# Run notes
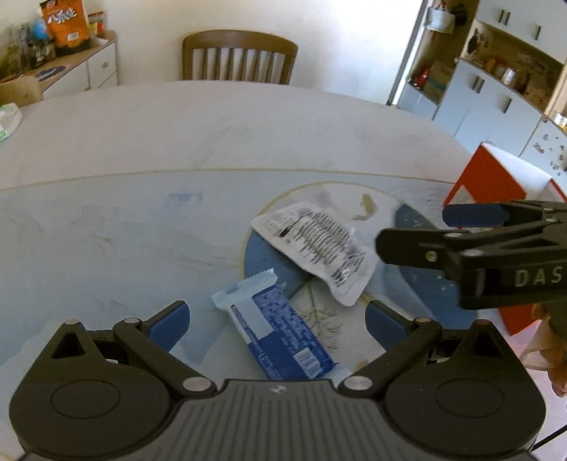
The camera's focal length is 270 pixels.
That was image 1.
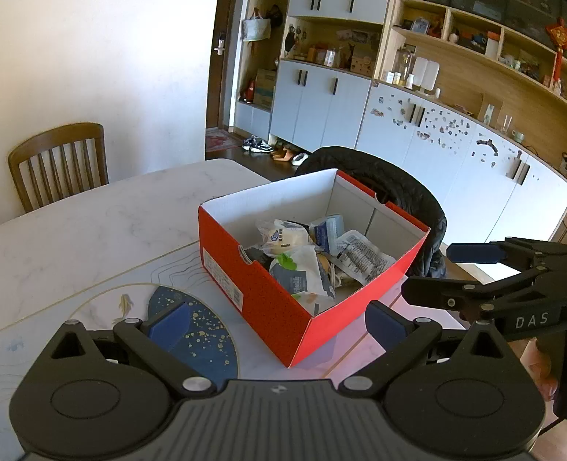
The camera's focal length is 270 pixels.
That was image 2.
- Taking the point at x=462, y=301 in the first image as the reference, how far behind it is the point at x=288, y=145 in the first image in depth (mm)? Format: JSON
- {"estimate_mm": 275}
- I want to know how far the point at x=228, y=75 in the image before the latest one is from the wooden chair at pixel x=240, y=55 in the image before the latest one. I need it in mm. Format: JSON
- {"estimate_mm": 103}
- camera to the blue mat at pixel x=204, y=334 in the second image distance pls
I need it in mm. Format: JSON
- {"estimate_mm": 317}
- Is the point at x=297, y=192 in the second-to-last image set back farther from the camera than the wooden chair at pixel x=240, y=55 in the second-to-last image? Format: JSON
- {"estimate": false}
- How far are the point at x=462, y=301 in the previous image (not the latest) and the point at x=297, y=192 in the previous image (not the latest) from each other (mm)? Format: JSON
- {"estimate_mm": 228}
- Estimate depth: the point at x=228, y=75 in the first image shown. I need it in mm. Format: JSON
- {"estimate_mm": 1010}
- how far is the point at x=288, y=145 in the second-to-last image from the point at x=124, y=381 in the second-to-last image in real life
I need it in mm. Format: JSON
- {"estimate_mm": 343}
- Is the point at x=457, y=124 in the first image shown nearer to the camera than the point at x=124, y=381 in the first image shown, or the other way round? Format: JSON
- {"estimate": "point at x=124, y=381 in the first image shown"}
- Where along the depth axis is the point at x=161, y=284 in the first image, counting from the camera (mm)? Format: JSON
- {"estimate_mm": 193}
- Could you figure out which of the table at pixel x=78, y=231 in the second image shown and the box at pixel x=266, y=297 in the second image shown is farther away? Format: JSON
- {"estimate": "table"}
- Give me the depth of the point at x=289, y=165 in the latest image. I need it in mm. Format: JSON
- {"estimate_mm": 2618}
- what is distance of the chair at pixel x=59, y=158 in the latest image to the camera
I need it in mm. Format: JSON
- {"estimate_mm": 849}
